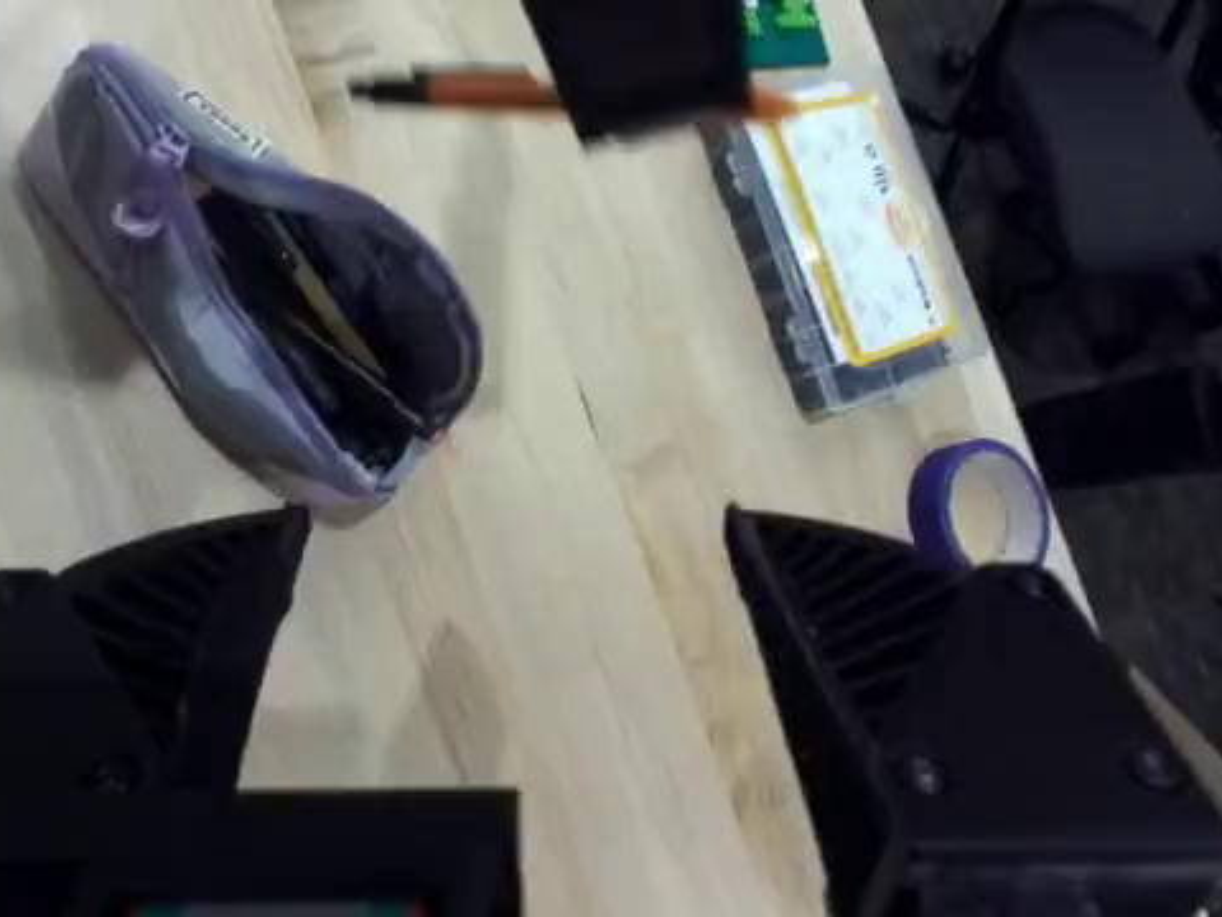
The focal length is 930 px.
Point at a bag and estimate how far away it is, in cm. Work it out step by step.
Location: (288, 301)
Edges: (39, 117), (435, 434)
Apparent span = √((435 − 39)² + (434 − 117)²) = 507 px
Actual span ≈ 21.2 cm
Distance from the camera = focal length × actual span ÷ apparent span = 930 × 21.2 ÷ 507 = 38.9 cm
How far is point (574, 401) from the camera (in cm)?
49.8
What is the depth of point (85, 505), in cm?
39.6
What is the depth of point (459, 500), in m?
0.462
